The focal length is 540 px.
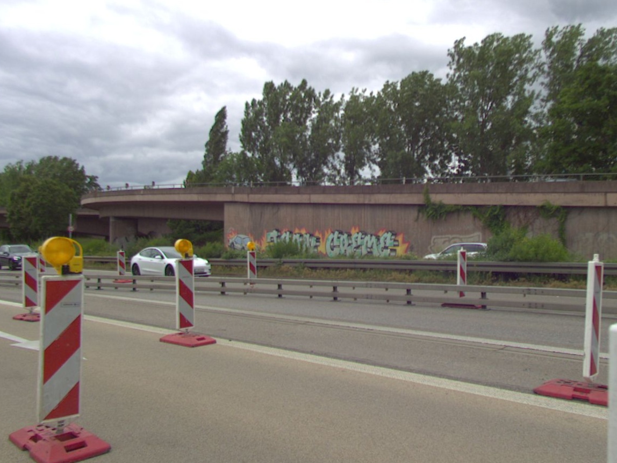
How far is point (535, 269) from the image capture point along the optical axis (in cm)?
1547

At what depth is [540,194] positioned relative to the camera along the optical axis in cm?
2699

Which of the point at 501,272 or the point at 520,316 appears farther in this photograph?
the point at 501,272

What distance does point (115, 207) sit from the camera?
224ft

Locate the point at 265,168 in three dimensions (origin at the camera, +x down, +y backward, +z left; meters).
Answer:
(-7.88, -68.95, 5.43)

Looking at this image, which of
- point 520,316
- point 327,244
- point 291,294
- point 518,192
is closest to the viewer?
point 520,316

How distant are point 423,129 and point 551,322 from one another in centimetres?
4496

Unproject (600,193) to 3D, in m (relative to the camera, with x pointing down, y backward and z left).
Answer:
(-1.76, -24.89, -14.00)

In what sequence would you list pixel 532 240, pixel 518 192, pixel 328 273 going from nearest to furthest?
pixel 532 240 < pixel 328 273 < pixel 518 192

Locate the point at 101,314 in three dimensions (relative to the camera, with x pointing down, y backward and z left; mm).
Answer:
(1816, -12332, 4628)

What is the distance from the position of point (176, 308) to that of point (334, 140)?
57765 millimetres

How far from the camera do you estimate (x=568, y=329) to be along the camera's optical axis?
345 inches

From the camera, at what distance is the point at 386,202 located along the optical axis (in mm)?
34042

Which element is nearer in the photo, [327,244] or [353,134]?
[327,244]

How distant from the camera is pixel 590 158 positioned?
36.3 m

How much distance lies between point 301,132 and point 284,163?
7.27m

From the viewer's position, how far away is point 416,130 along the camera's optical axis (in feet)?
173

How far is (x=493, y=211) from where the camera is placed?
2883 cm

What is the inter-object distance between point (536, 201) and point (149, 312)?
70.5 feet

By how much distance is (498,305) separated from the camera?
11047mm

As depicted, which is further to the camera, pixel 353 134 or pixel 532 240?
pixel 353 134

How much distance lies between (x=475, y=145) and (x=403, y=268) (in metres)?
29.0

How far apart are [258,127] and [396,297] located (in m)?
55.6
